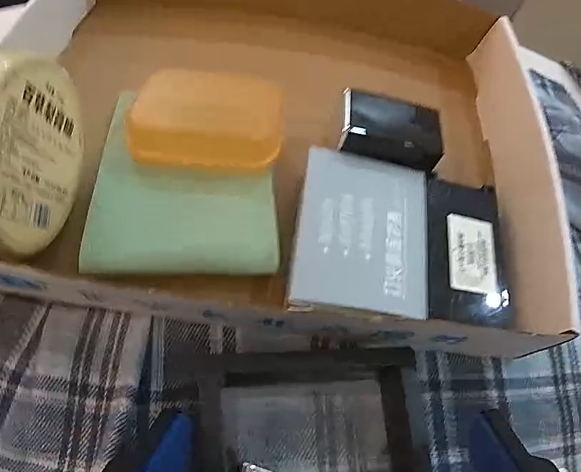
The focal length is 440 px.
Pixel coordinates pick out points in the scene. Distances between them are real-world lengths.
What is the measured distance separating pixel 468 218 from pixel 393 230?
0.113ft

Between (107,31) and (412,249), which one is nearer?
(412,249)

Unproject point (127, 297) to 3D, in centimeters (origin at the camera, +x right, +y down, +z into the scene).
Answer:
(-4.7, 1.6, 11.9)

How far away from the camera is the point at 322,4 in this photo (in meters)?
0.217

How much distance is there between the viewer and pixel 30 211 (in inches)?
4.82

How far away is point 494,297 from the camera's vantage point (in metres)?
0.145

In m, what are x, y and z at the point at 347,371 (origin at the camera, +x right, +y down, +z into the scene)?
(0.017, 0.042, 0.130)

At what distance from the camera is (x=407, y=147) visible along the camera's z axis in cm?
16.0

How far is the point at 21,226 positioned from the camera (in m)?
0.118

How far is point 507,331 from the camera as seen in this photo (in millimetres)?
119

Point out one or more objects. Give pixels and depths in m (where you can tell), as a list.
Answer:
- clear pane (314, 462)
- open cardboard box (527, 188): 0.163 m

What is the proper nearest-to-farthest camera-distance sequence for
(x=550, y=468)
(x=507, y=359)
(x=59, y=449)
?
(x=550, y=468) → (x=59, y=449) → (x=507, y=359)

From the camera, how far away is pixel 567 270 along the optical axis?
13.0 cm

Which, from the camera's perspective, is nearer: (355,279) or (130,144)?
(355,279)

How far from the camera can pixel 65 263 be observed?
0.145 metres

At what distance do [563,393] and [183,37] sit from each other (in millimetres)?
249

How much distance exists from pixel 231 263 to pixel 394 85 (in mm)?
132

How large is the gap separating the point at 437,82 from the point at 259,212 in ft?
0.441
